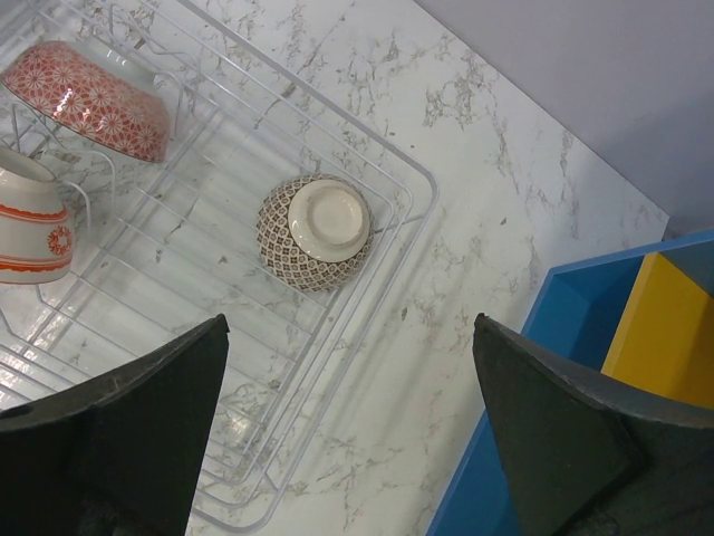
Input: Please report the distance between the fingertips and the beige lattice bowl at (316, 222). Give it in centimeters. Format: JSON
Output: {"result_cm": 22.8}
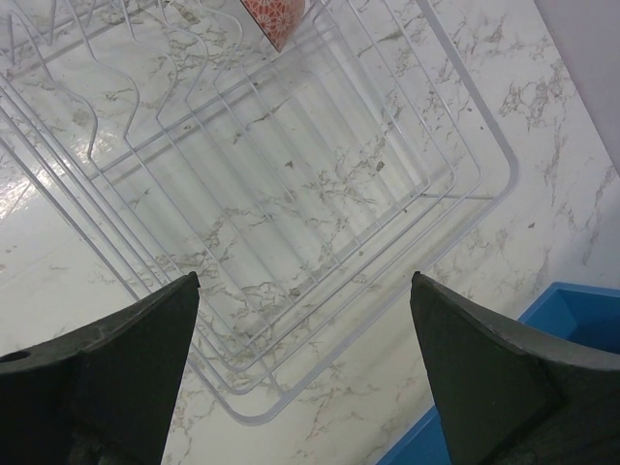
Input: Please report the distance between the fingertips and the rack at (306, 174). Give it in centimeters. Format: JSON
Output: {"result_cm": 24.8}
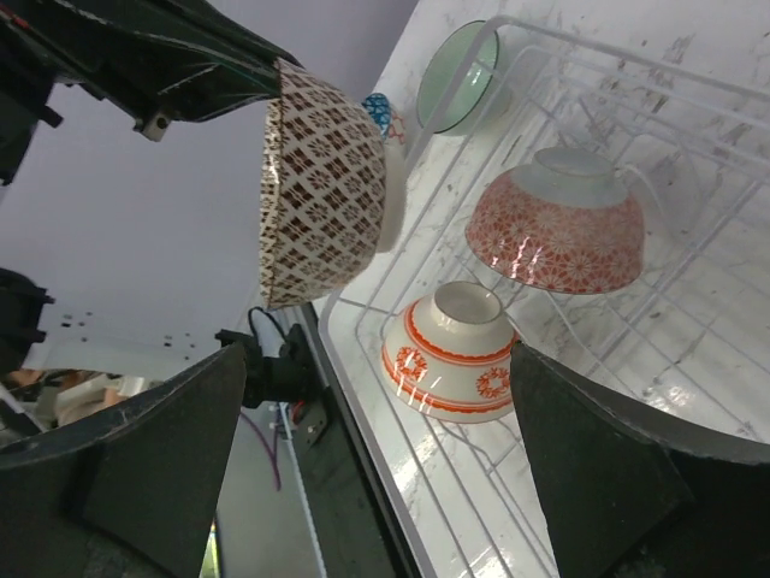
Input: Please report the distance between the fingertips and the beige lattice-patterned ceramic bowl at (321, 204). Give it in centimeters. Format: JSON
Output: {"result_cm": 6.2}
